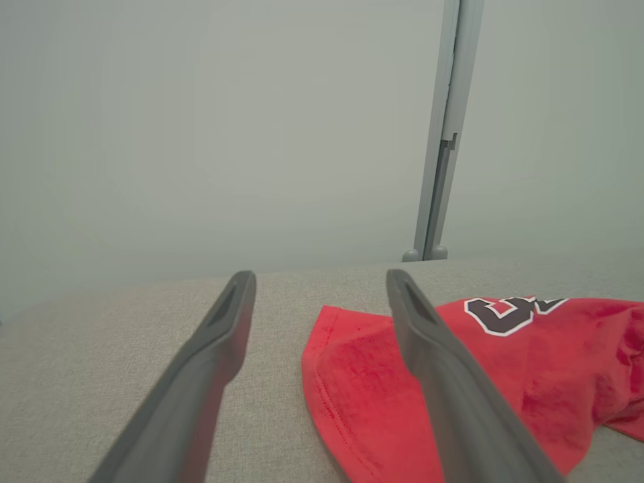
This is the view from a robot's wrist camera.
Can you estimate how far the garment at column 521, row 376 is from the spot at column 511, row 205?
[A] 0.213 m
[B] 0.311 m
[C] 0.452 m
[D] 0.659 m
[D] 0.659 m
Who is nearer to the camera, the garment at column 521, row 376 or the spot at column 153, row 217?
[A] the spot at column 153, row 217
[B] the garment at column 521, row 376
[B] the garment at column 521, row 376
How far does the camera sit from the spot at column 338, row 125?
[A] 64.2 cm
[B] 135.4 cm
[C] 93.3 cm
[A] 64.2 cm
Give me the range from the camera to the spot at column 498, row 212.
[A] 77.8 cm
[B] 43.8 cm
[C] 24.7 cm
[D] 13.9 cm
[A] 77.8 cm
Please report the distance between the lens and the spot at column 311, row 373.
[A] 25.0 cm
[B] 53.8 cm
[A] 25.0 cm
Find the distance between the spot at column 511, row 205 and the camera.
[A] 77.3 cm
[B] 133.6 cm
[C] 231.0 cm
[A] 77.3 cm
